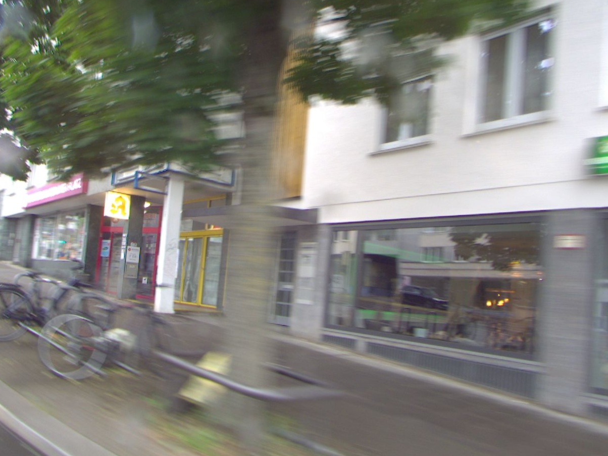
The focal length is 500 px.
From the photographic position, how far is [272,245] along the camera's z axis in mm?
4331

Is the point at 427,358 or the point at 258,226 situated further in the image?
the point at 427,358

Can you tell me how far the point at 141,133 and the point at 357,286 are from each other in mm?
6341

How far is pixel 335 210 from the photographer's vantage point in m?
10.8

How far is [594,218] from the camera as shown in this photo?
741 cm

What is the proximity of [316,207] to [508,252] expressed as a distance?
564 cm

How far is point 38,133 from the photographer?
5582 millimetres

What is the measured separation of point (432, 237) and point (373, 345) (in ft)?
7.76

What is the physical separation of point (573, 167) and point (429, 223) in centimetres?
228

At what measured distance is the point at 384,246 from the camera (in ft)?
40.9

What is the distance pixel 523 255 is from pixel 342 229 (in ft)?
13.7

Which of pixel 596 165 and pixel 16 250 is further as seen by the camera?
pixel 16 250

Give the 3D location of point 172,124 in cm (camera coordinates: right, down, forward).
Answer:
(-118, -89, 441)

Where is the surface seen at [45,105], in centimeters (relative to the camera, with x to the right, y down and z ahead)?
(-306, -141, 564)

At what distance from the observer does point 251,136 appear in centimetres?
434

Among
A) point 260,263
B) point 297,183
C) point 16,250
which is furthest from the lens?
point 16,250

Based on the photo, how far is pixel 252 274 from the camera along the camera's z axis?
13.9ft

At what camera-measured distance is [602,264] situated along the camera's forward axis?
7.25 meters

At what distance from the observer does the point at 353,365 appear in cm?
862

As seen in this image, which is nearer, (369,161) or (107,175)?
(107,175)

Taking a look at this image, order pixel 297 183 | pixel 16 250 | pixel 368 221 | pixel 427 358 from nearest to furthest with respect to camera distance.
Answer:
pixel 427 358, pixel 368 221, pixel 297 183, pixel 16 250

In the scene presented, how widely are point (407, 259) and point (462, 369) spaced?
533 cm

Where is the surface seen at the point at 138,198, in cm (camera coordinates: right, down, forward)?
(-520, -91, 1518)
